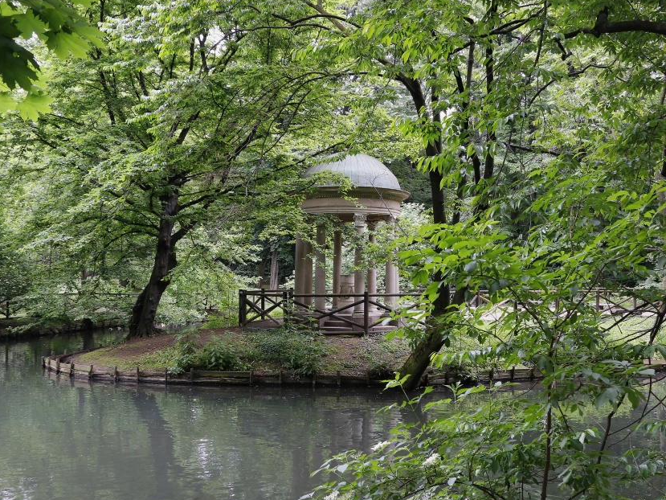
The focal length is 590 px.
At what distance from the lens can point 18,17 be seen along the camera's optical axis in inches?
66.7

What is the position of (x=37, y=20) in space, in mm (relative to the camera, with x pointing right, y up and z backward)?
(-862, 669, -1711)

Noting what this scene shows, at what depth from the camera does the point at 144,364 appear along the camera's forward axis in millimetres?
14924

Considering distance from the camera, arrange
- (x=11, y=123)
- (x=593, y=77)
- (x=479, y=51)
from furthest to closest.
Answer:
(x=11, y=123) → (x=593, y=77) → (x=479, y=51)

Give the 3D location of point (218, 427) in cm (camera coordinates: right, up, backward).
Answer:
(-200, -310, -1031)

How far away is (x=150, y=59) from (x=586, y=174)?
9.23 meters

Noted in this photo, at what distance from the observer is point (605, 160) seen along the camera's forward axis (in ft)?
14.0

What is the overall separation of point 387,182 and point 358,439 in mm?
9815

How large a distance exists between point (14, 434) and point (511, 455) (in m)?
9.36

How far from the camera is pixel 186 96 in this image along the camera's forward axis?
9.32 m

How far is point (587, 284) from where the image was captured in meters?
2.93

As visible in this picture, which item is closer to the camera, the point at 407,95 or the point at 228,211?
the point at 228,211

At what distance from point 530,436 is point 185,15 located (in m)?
7.95

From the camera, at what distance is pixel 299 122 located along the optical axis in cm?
1392

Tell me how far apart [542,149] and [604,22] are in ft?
3.96

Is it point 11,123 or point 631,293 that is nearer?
point 631,293

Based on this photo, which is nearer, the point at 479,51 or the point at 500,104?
the point at 500,104

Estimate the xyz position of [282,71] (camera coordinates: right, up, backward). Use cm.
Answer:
(-84, 296, -978)

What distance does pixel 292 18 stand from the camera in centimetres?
1008

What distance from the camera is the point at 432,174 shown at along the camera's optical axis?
26.9 feet

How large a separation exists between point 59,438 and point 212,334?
23.0ft

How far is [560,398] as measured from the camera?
2574 millimetres

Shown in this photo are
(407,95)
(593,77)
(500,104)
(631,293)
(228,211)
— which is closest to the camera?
(631,293)
